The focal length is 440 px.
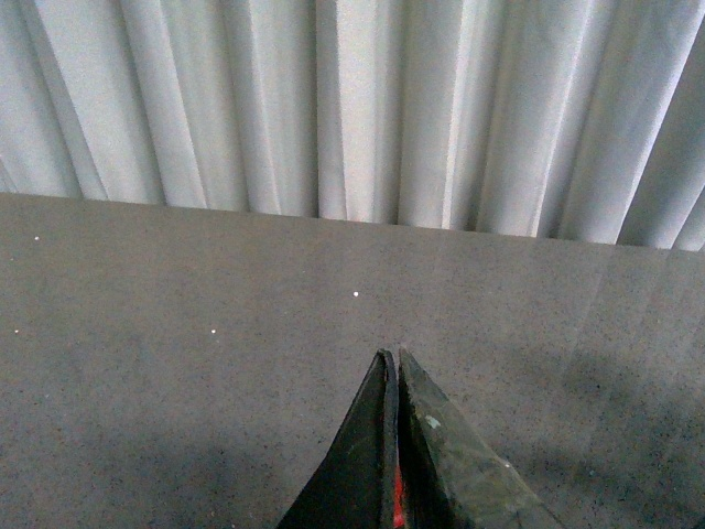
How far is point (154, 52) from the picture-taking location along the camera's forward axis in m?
0.59

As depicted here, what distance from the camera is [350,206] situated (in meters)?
0.67

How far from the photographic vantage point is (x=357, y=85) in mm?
586

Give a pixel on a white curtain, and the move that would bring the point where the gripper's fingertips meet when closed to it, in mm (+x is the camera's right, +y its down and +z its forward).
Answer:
(353, 110), offset (-8, -240, 498)

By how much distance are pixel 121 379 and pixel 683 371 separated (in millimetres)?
549

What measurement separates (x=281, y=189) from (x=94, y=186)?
1.037 ft

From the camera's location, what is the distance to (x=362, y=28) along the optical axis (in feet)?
1.81

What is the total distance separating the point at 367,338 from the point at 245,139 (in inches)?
14.38

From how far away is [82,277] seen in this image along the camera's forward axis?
579mm

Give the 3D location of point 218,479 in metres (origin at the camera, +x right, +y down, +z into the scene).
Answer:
(-0.102, 0.160, 0.334)

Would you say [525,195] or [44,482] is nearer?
[44,482]

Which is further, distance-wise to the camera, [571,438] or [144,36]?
[144,36]

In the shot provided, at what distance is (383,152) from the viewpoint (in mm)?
648

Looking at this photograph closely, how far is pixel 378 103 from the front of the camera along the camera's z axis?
0.61m

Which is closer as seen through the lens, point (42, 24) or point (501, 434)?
point (501, 434)

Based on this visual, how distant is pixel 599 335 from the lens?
1.564ft

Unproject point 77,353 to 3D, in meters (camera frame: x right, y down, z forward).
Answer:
(-0.285, 0.085, 0.453)

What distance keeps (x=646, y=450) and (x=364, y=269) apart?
1.192 ft
